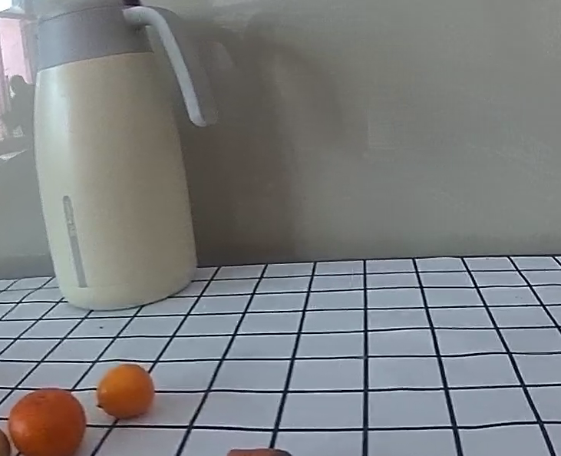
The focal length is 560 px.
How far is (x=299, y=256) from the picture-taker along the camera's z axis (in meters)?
0.59

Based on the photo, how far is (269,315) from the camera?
17.27 inches

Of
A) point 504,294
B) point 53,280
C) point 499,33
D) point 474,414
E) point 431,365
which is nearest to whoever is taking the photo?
point 474,414

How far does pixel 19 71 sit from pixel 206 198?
0.26 m

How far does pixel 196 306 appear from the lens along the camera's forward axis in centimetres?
47.1

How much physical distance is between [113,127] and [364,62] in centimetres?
24.5

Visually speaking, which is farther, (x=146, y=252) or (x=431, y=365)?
(x=146, y=252)

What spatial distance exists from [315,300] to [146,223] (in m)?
0.15

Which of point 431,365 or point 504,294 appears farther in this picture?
point 504,294

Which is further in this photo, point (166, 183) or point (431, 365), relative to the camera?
point (166, 183)

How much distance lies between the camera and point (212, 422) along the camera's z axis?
0.30 meters

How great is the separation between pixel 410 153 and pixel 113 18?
302 mm

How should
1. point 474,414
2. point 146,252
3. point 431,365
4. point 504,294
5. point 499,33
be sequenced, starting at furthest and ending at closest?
point 499,33 > point 146,252 > point 504,294 > point 431,365 > point 474,414

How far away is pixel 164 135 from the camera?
1.569 ft

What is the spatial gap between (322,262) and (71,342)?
0.25 meters

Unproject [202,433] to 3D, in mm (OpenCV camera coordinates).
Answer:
(-41, 108, 289)

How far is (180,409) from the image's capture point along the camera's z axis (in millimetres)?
314

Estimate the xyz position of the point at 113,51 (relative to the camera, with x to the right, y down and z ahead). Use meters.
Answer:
(-0.133, -0.149, 0.444)

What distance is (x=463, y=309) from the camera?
417mm

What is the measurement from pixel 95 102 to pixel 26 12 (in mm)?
232

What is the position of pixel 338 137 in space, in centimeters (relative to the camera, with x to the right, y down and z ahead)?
(5.7, -8.9, 55.7)

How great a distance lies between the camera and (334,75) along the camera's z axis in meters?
0.55

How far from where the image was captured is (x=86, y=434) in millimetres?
293
